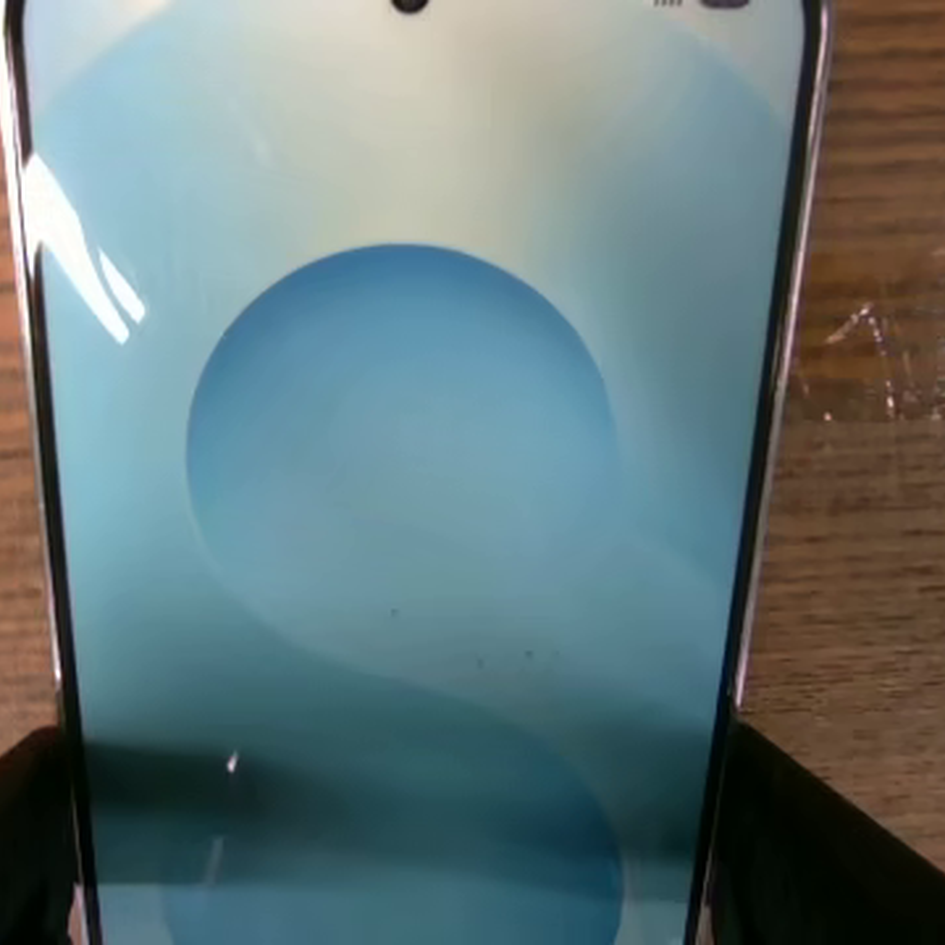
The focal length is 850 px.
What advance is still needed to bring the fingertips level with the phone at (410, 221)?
0.5 cm
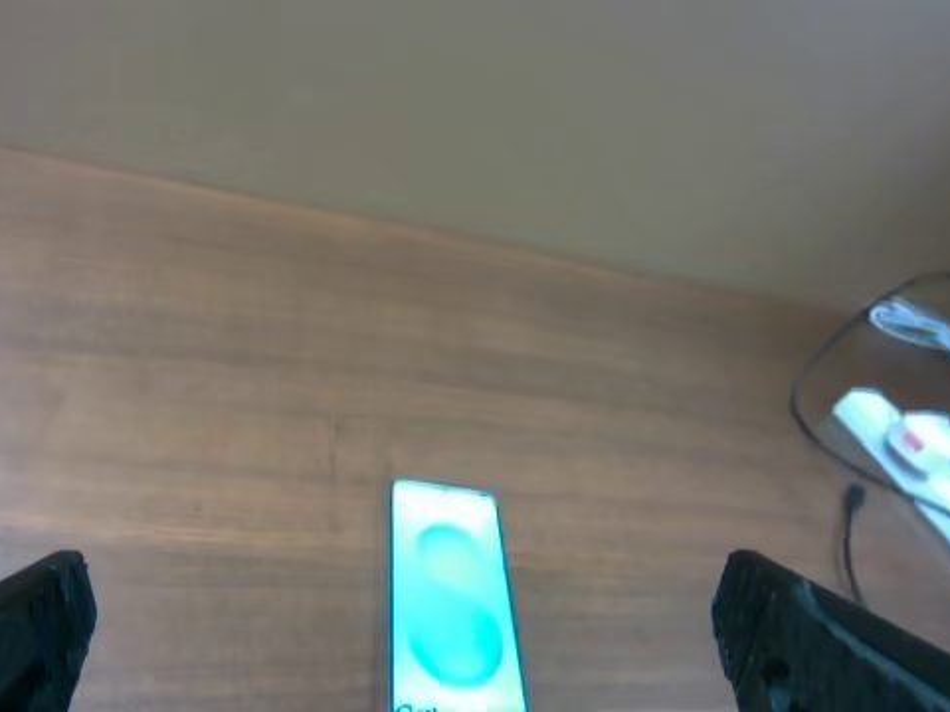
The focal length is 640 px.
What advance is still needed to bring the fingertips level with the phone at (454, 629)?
16.4 cm
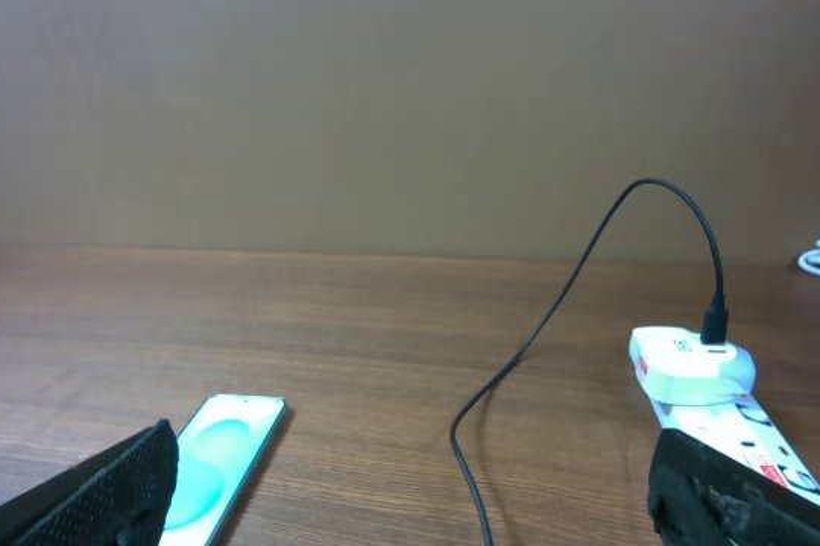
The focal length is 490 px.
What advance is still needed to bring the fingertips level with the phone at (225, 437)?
19.9 cm
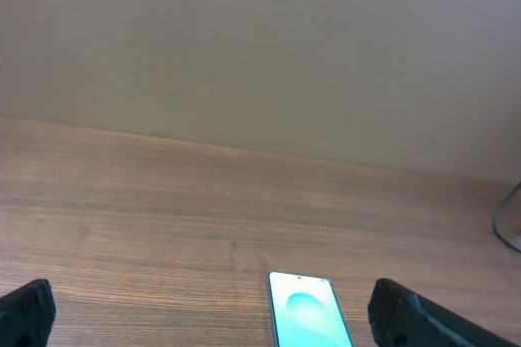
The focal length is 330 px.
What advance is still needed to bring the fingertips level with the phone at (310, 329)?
13.3 cm
